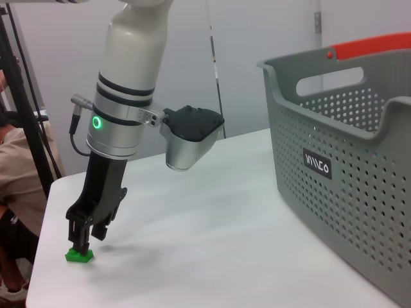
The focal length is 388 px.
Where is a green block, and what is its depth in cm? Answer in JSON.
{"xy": [78, 256], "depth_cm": 49.6}
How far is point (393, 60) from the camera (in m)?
0.59
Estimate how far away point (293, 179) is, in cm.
49.5
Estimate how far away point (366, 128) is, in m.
0.62
